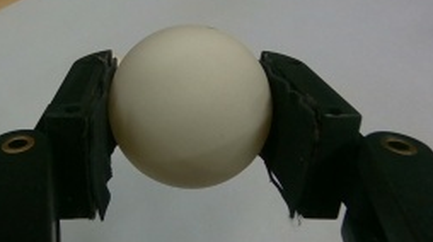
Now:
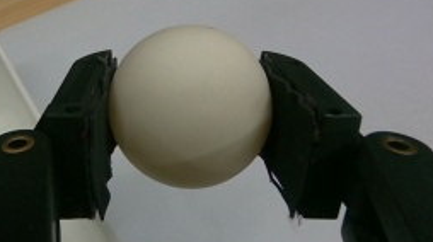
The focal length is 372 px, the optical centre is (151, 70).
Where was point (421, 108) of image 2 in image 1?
[359, 103]
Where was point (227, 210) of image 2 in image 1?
[156, 241]
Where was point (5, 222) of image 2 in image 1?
on the gripper
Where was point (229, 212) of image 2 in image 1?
out of view
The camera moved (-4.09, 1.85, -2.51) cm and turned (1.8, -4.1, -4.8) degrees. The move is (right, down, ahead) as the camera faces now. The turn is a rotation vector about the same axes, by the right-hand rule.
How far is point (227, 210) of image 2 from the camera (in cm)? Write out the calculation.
In image 1: (156, 241)
Lens distortion: small
Without the rotation = (156, 241) rotated by (-1.8, 4.1, 4.8) degrees = (168, 257)
Disparity in x = 168 - 227 = -59 px
Pixels from centre = 168 - 151 = 17 px
Depth = (focal length · move right - pixels from centre · move ahead) / disparity = (372 · (-4.09) - 17 · (-2.51)) / (-59) = (-1521.48 - (-42.67)) / (-59) = -1478.81 / (-59) = 25.1 cm
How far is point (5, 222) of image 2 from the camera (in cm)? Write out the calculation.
In image 1: it moves with the camera, so can't triangulate
Estimated depth ≈ 5.3 cm
